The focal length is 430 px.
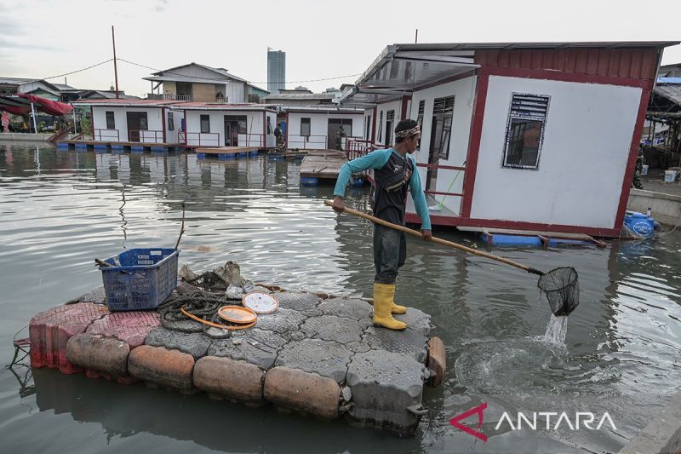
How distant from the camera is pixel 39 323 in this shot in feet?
13.5

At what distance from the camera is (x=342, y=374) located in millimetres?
3588

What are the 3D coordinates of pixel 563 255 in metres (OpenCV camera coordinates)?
(4.46, 0.56, 8.64)

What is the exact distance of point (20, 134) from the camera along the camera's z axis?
119 ft

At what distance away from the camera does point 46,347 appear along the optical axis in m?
4.12

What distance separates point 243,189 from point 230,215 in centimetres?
473

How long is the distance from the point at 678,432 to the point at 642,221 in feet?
28.8

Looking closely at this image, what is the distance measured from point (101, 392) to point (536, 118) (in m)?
9.11

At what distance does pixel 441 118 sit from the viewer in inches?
457

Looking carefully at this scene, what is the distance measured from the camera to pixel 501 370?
14.1 ft

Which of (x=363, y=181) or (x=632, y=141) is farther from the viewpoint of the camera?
(x=363, y=181)

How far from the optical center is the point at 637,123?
9.34 meters

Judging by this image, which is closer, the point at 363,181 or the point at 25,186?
the point at 25,186

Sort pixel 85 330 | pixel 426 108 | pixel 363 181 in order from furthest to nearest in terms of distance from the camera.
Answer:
pixel 363 181 → pixel 426 108 → pixel 85 330

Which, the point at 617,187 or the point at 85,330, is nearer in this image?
the point at 85,330

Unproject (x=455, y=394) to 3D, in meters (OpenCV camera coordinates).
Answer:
(1.05, 1.53, 3.93)

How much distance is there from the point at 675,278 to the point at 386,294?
6260 mm

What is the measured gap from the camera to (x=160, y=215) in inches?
415

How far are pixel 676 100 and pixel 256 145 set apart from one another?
24686 mm

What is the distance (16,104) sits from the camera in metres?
36.7

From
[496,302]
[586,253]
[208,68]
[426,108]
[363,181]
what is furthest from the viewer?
[208,68]

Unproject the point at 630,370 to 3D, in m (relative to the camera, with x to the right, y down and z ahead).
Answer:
(2.97, 1.47, 4.42)

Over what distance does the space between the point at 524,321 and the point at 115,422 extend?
4.68 m
